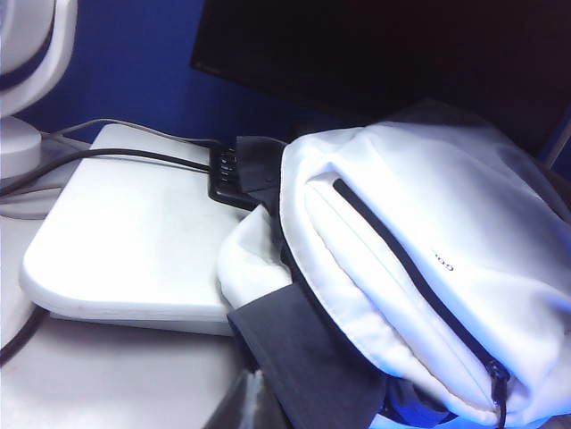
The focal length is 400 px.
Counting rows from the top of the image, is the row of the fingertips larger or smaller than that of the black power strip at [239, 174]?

The row number is larger for the fingertips.

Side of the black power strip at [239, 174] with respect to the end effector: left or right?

Left.

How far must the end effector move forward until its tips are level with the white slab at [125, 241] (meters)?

Estimated 0.233 m.

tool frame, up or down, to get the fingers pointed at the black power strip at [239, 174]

Shift down.

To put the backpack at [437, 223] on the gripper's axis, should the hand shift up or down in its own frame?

Shift down.

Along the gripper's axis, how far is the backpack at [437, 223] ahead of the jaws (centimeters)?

19.9 cm from the fingertips.

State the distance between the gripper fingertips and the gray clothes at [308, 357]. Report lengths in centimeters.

Approximately 18.7 cm.

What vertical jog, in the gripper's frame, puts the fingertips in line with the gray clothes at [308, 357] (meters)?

Move 0.136 m down.

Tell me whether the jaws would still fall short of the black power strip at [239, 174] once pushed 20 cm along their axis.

yes

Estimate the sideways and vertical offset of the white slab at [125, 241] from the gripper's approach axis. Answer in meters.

Go 0.139 m left and 0.112 m down.

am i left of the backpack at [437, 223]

yes

